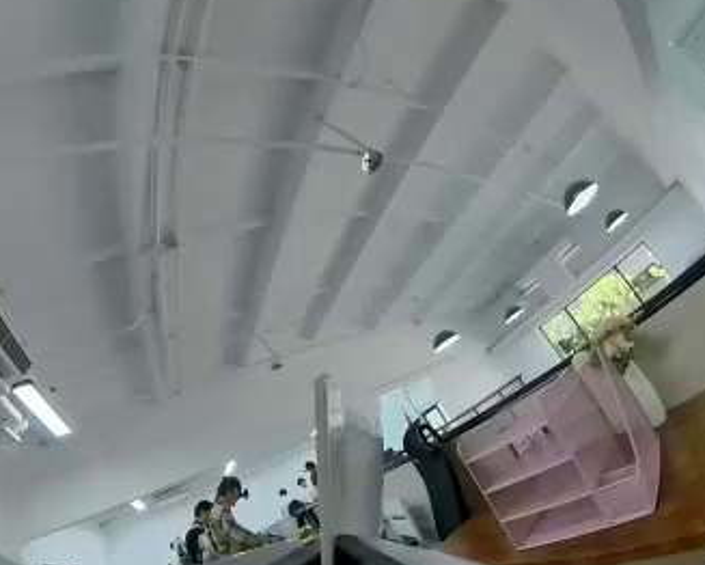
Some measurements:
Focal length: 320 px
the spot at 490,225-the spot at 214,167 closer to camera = spot at 214,167
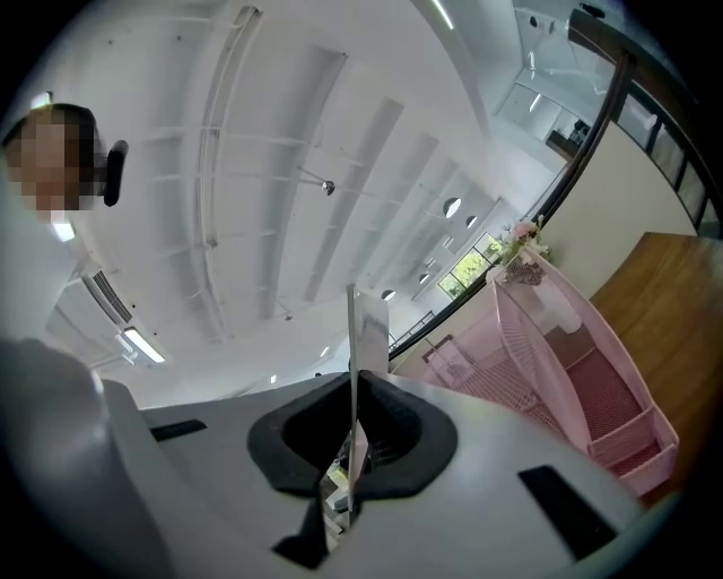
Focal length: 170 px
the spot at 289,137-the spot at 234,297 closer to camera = spot at 289,137
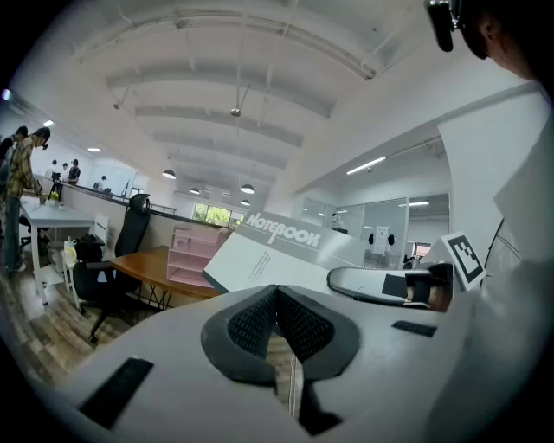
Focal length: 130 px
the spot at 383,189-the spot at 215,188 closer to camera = spot at 383,189
